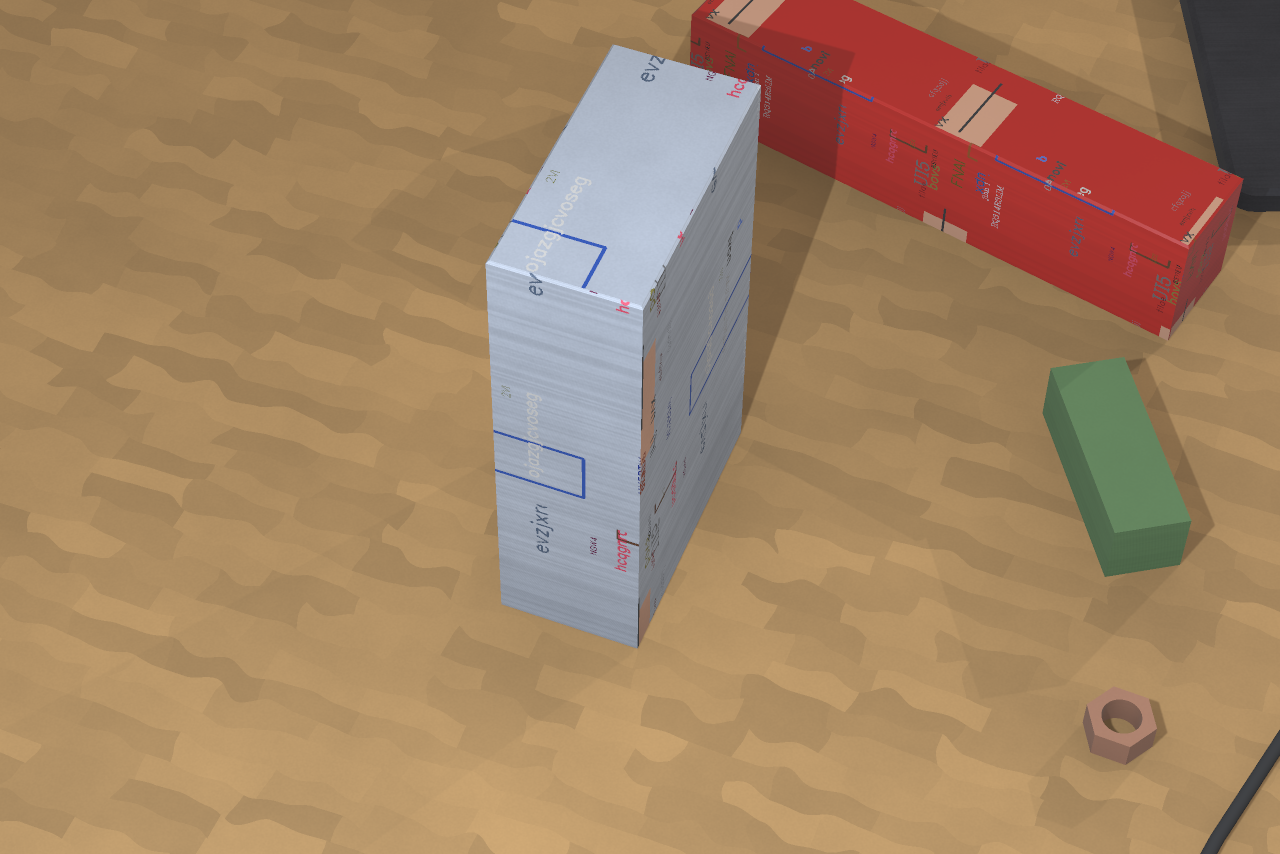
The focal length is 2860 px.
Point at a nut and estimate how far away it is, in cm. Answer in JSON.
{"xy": [1123, 710], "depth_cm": 87.6}
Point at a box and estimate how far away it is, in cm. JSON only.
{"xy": [621, 340], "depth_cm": 78.4}
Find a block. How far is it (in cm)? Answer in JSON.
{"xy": [1115, 467], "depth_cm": 91.3}
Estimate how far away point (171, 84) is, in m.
1.053
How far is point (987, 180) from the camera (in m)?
0.977
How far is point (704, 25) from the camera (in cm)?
101.1
